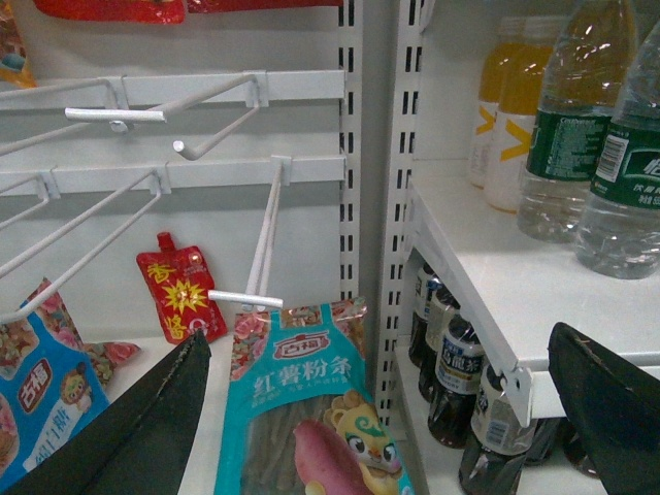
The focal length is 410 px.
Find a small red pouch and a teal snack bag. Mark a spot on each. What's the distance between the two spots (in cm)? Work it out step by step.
Small red pouch: at (177, 289), depth ≈ 58.3 cm
Teal snack bag: at (310, 413), depth ≈ 45.0 cm
Difference across the image ≈ 23.4 cm
Depth difference = 58.3 - 45.0 = 13.3 cm
Total distance = √(difference across the image² + depth difference²) = √(23.4² + 13.3²) = 26.9 cm
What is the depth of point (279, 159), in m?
0.49
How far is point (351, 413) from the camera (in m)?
0.45
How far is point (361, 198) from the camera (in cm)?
58.8
